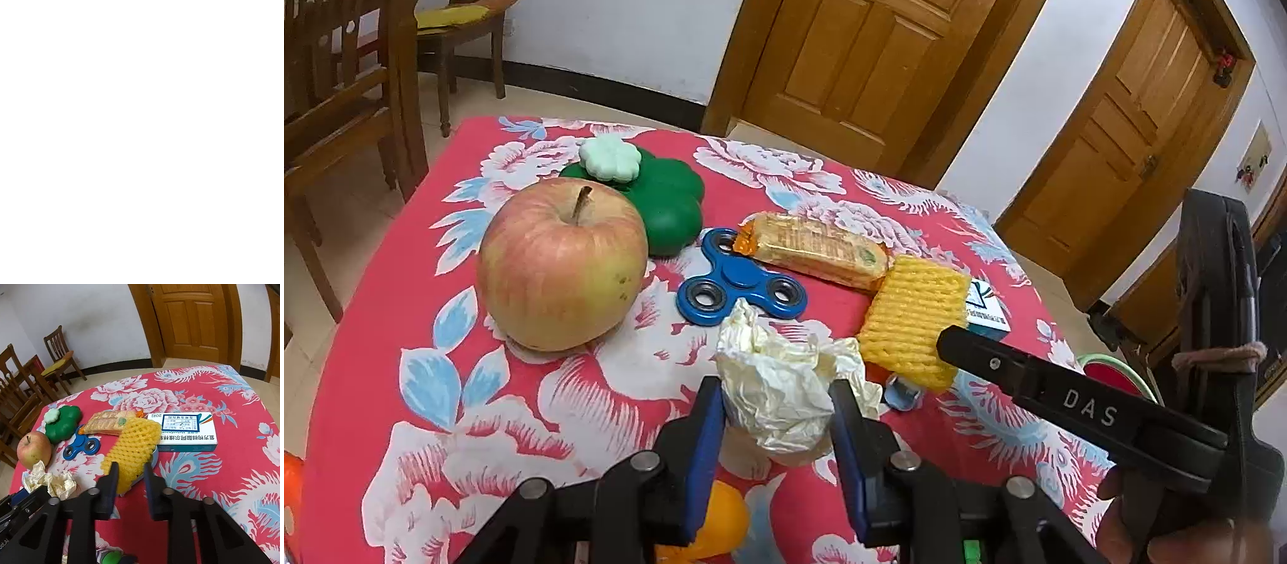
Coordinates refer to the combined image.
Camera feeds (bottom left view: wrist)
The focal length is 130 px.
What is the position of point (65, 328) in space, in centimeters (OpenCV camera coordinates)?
(-94.3, -128.3, 121.1)

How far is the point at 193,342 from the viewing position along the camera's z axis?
1.23 meters

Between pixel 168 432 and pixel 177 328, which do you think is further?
pixel 177 328

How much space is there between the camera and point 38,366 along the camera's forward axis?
1465 millimetres

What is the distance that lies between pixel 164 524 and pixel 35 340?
269.3 cm

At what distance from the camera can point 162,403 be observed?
0.22 meters

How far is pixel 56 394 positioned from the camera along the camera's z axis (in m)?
1.78

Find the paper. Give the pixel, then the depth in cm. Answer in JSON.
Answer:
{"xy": [58, 482], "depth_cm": 11.7}

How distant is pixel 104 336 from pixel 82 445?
5.037 ft

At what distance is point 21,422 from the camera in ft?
2.28

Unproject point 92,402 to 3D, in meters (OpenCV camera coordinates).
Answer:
(-0.106, -0.048, 0.281)

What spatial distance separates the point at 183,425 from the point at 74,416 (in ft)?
0.64

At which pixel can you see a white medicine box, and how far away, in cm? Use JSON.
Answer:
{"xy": [187, 432], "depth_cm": 15.0}

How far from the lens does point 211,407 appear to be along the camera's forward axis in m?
0.19

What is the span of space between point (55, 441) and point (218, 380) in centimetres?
34.6

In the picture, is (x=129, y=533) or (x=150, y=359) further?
(x=150, y=359)

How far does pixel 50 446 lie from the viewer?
197mm

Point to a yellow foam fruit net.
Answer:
(135, 441)

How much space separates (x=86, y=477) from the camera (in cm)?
16.4

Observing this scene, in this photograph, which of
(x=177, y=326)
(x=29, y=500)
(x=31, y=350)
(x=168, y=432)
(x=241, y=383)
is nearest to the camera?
(x=29, y=500)
